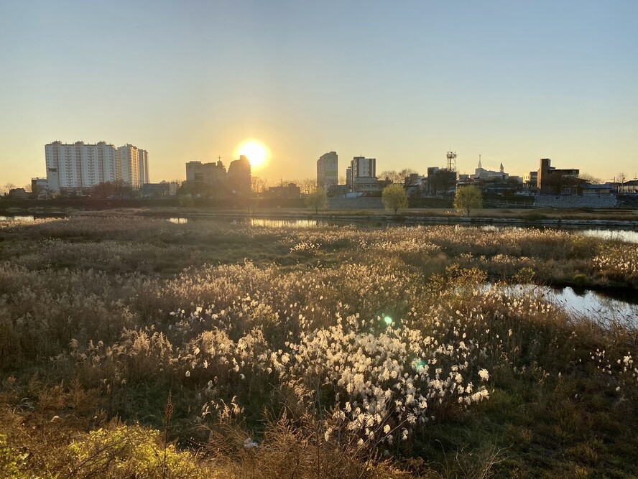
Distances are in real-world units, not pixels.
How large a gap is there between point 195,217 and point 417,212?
40.8 metres

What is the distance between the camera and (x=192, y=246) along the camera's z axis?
1077 inches

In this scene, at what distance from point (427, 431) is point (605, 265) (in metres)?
19.1

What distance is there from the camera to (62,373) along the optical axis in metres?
7.41

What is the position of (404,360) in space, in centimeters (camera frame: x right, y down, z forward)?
(166, 235, 802)

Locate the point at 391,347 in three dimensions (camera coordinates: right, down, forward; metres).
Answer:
(1.43, 2.13, 8.14)

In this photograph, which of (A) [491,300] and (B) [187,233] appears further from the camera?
(B) [187,233]

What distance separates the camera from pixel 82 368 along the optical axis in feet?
24.1

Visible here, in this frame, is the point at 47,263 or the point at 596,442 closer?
the point at 596,442

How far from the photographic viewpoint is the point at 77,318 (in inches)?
390

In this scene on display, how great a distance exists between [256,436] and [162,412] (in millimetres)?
1658

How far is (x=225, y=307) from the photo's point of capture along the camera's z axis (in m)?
11.7

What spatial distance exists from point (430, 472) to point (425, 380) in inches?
88.9

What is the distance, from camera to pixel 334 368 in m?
7.43

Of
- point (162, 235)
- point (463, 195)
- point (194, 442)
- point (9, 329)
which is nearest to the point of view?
point (194, 442)

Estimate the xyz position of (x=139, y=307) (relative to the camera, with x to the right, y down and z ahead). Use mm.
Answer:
(-5032, 1916, 11547)

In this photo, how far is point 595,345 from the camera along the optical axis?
10.2 m

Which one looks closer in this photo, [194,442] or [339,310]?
[194,442]

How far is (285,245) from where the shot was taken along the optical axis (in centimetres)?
2906

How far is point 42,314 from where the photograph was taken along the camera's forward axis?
397 inches

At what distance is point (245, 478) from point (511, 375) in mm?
6688

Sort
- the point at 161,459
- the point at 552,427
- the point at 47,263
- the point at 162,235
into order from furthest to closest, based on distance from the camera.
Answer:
the point at 162,235
the point at 47,263
the point at 552,427
the point at 161,459

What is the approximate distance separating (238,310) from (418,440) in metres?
6.18
